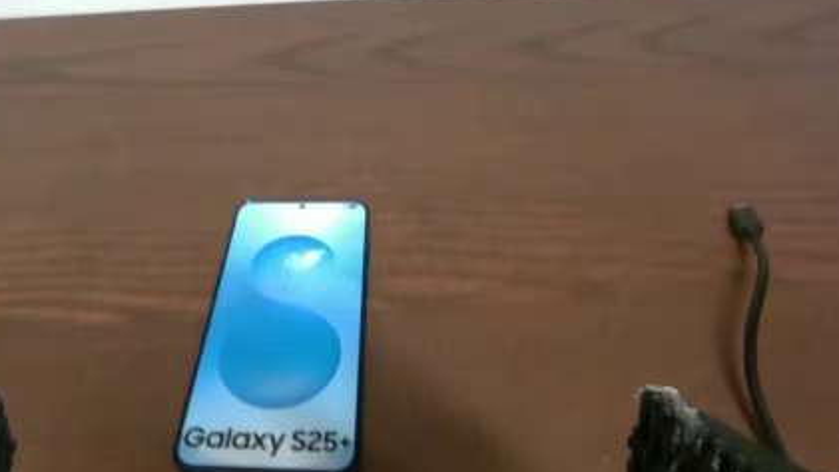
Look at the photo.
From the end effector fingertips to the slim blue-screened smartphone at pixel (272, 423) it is 185 mm.
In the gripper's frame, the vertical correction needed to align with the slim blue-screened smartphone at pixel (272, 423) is 129 mm down.
